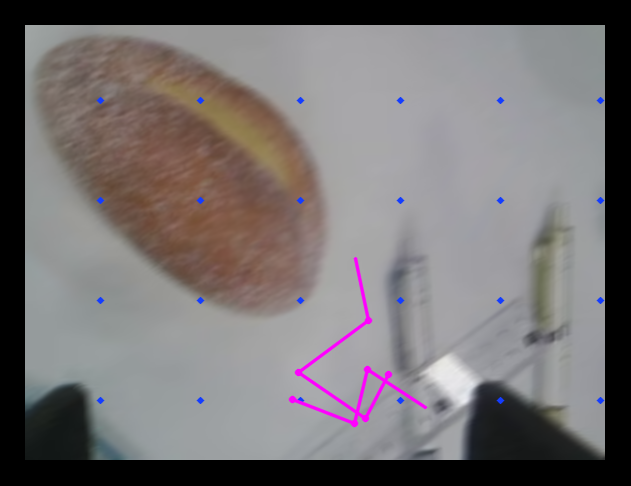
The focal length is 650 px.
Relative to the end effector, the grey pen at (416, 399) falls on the right.
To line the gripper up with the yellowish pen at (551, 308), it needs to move 13 centimeters to the right.
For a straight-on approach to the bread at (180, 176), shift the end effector 3 centimeters to the left and 3 centimeters up.
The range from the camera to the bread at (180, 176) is 18 centimeters.
